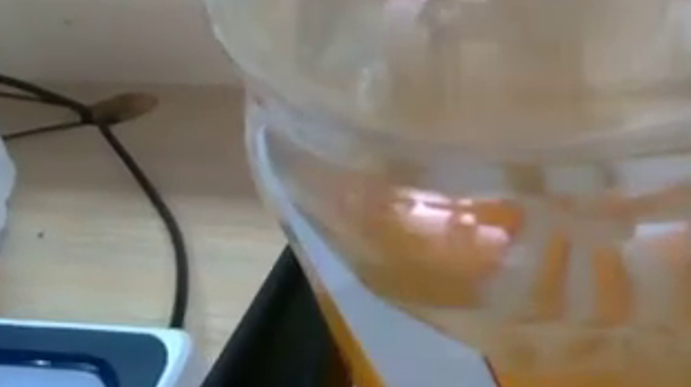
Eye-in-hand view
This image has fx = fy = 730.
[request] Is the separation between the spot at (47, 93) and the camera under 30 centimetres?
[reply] no
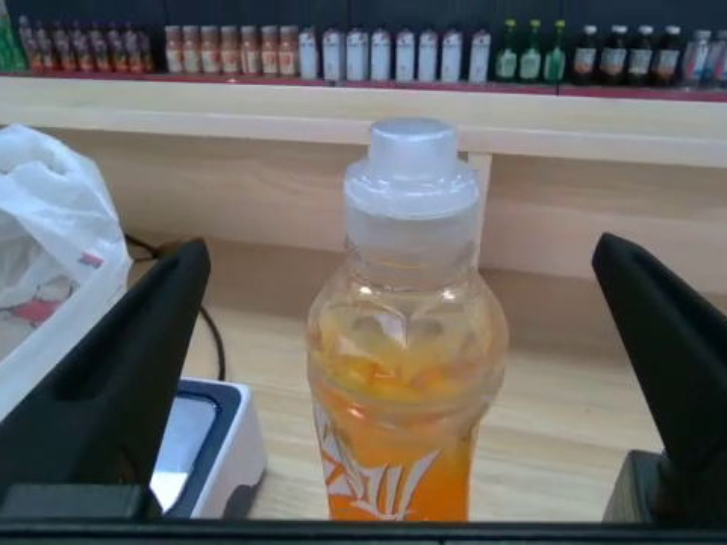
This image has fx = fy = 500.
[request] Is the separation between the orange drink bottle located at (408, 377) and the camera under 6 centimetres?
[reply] no
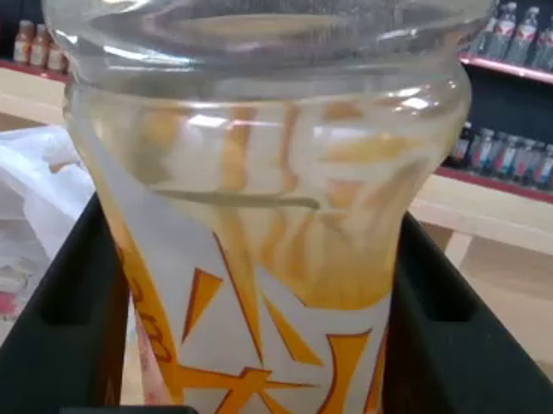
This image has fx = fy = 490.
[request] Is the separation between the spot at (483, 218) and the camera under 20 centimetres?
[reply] no
